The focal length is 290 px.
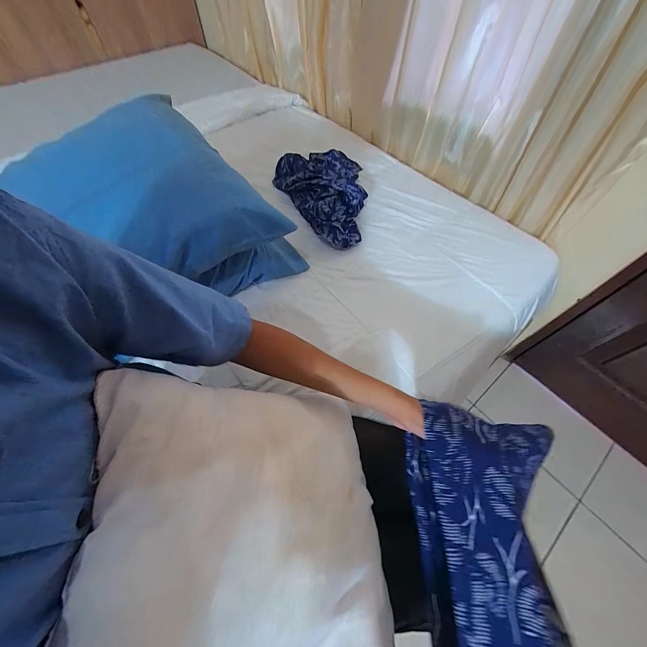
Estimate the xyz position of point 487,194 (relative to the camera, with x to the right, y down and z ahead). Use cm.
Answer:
(48.2, -37.8, 83.7)

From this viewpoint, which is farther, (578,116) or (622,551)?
(622,551)

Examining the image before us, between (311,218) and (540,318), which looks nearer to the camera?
(311,218)

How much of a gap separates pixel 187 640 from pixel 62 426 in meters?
0.17

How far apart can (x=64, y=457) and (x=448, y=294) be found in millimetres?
718

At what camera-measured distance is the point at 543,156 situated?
691mm

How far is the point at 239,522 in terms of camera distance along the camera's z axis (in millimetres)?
231

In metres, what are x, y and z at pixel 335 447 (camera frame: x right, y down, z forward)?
(0.015, 0.156, 0.359)

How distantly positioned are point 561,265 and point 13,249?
41.58 inches

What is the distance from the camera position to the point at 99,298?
205 millimetres

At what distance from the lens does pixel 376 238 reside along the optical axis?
2.513ft

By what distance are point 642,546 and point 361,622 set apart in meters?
1.30

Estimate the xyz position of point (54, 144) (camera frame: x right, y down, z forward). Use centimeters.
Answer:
(-45.7, -30.4, 48.5)

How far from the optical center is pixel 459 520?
1.025 feet

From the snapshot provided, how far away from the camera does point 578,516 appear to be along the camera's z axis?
37.10 inches

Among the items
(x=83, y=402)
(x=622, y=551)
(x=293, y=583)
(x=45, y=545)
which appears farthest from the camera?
(x=622, y=551)

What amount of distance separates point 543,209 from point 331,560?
89.3 cm

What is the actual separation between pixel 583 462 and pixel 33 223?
154.9 cm

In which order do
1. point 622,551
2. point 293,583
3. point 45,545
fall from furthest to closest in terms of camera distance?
1. point 622,551
2. point 293,583
3. point 45,545

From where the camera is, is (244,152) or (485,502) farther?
(244,152)

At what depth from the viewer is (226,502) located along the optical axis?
232 millimetres

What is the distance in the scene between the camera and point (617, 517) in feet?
3.28

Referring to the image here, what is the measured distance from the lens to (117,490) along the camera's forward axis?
0.699 feet
